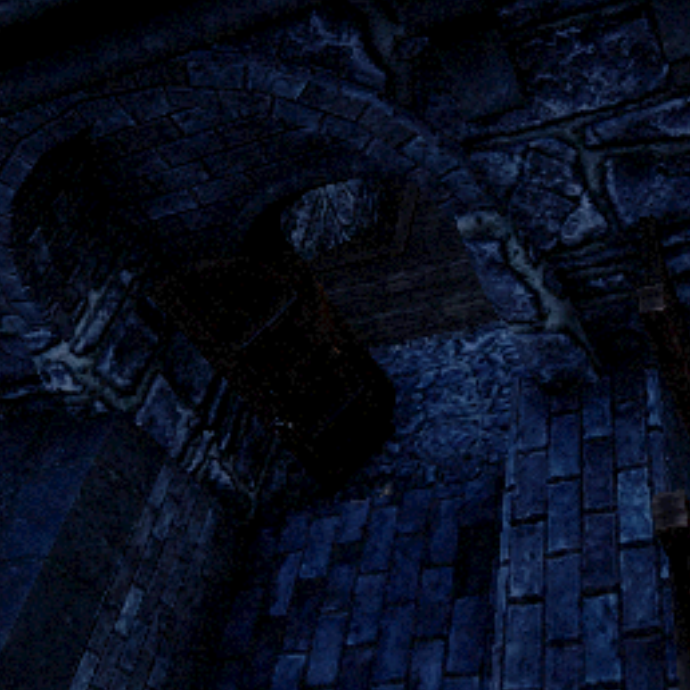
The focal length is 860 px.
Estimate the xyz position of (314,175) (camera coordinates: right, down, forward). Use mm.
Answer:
(-172, -1168, 5822)

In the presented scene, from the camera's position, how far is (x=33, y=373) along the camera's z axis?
6.52 m

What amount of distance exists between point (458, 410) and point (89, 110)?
14.3 feet

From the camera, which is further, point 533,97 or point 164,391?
point 164,391

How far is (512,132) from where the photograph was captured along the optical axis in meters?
4.16

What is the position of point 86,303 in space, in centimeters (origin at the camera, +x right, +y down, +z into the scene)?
(-168, -33, 626)

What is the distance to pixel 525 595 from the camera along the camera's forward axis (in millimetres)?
4616

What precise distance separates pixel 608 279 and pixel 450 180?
1154 millimetres

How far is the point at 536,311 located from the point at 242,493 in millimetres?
3428

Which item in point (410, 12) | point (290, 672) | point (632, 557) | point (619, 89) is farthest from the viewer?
point (290, 672)

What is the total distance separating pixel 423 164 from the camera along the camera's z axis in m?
4.34

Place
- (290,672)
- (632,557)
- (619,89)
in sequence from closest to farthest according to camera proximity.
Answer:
(619,89) < (632,557) < (290,672)

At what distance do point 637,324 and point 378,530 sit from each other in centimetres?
274

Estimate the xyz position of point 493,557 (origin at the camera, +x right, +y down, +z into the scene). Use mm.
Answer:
(1076, 1449, 6078)

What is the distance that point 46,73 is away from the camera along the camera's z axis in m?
4.02

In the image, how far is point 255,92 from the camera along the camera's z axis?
13.9ft

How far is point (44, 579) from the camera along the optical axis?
18.7 ft

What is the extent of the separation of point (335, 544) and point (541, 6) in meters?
4.56

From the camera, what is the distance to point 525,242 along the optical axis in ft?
15.2

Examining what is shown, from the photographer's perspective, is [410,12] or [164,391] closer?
[410,12]

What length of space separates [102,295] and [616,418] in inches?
143

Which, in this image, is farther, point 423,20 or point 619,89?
point 619,89

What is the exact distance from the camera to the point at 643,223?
4.35 m
